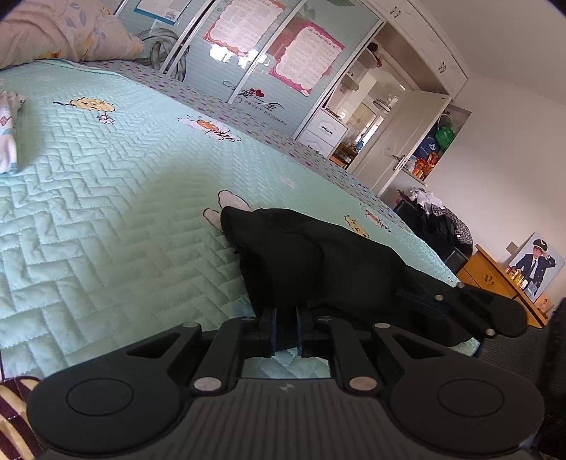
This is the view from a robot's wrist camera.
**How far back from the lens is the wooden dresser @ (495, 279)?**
~125.2cm

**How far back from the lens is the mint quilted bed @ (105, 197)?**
~18.3cm

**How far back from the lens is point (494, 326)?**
~17.2cm

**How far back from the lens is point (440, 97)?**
~236.1cm

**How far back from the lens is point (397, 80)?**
~270.2cm

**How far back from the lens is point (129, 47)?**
~80.3cm

